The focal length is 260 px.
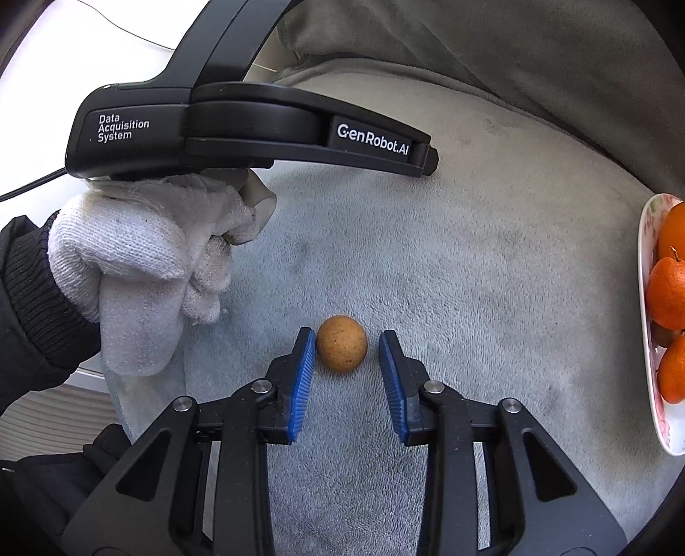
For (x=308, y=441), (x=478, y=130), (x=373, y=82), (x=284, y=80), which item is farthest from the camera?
(x=284, y=80)

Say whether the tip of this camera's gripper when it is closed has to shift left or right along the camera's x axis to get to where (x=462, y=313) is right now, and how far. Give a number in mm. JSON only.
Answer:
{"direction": "right", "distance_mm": 59}

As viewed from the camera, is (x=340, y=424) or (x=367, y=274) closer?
(x=340, y=424)

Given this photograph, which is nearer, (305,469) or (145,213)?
(145,213)

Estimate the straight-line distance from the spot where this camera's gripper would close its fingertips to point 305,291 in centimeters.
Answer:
4.2

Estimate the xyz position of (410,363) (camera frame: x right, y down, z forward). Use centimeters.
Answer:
(2.6, 3.6, 9.6)

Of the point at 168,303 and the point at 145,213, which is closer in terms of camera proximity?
the point at 145,213

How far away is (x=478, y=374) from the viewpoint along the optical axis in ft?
0.355

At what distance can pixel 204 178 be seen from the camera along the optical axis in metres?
0.081

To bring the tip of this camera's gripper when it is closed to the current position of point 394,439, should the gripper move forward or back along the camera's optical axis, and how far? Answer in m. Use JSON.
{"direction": "back", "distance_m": 0.022}

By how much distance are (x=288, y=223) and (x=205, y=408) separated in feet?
0.448

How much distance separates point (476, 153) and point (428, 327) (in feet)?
0.423

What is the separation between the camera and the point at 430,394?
0.247ft

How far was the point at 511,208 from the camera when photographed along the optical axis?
0.446 ft

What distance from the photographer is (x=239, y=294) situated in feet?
0.543

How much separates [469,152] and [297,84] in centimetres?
23.6

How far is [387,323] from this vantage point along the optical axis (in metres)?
0.132

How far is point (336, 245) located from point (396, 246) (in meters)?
0.036

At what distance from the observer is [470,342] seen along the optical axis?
0.381ft

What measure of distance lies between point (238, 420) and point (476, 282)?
0.124 m

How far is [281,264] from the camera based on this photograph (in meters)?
0.167

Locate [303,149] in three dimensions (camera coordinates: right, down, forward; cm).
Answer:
(-1.0, -3.1, 6.1)

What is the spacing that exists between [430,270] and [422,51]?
0.224m

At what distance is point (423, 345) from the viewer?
0.122 metres

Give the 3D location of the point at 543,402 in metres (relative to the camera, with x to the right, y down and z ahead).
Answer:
(0.099, 0.065, 0.090)

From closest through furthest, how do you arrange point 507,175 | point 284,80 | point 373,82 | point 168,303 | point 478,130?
1. point 168,303
2. point 507,175
3. point 478,130
4. point 373,82
5. point 284,80

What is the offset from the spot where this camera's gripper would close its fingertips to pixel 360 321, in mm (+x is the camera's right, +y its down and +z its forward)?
(7, -10, 8)
